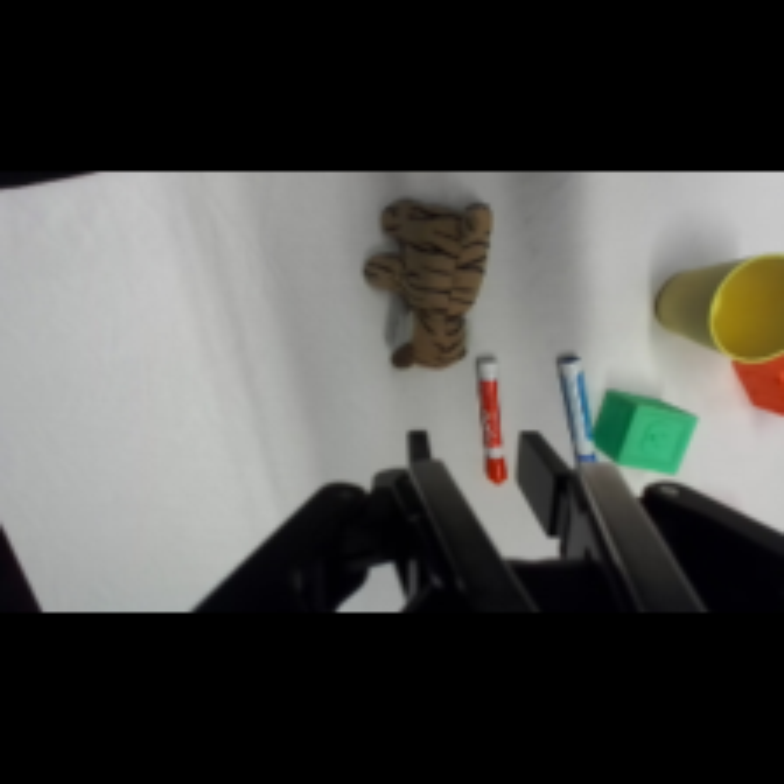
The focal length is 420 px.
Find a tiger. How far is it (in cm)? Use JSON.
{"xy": [439, 267], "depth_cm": 33.2}
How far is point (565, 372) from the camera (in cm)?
38.8
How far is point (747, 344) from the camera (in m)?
0.344
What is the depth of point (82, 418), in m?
0.396
